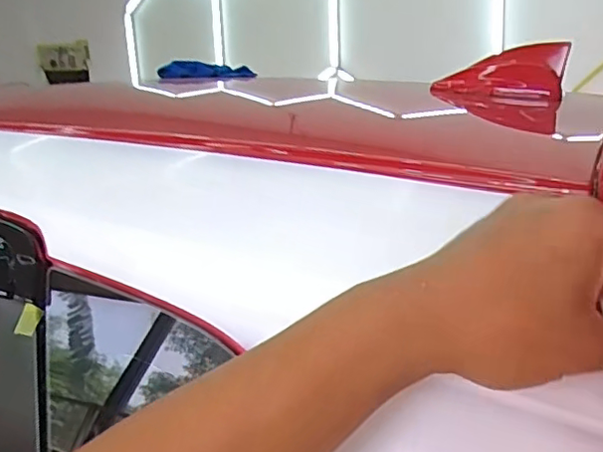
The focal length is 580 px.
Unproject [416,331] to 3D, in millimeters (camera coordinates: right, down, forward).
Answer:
(48, 44, 240)

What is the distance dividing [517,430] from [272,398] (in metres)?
0.152

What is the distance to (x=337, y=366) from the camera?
236 millimetres

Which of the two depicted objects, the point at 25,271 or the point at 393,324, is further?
the point at 25,271

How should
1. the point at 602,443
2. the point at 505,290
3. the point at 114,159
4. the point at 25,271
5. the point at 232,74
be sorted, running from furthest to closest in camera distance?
the point at 232,74
the point at 114,159
the point at 25,271
the point at 602,443
the point at 505,290

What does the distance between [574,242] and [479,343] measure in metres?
0.059

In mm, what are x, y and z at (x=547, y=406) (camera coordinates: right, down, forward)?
(129, 95, 304)

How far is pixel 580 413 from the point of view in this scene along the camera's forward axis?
298 millimetres

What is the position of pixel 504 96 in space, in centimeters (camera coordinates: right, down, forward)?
(28.7, -18.3, 81.6)

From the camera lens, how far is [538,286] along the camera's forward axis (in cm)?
23.8

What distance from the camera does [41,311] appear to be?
0.445 meters

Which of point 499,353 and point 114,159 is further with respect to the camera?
point 114,159

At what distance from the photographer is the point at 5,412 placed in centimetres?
45.0

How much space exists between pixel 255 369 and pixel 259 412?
1.9cm

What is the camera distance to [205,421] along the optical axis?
0.755ft

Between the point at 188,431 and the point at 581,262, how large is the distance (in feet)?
0.575

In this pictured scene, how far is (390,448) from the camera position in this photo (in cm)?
32.2

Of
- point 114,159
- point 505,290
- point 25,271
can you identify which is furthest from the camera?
point 114,159

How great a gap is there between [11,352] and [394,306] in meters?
0.332

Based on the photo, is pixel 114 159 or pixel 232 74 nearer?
pixel 114 159

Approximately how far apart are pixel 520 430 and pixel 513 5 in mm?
2731

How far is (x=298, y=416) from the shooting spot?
23.2 cm

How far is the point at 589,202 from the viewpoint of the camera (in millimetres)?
254
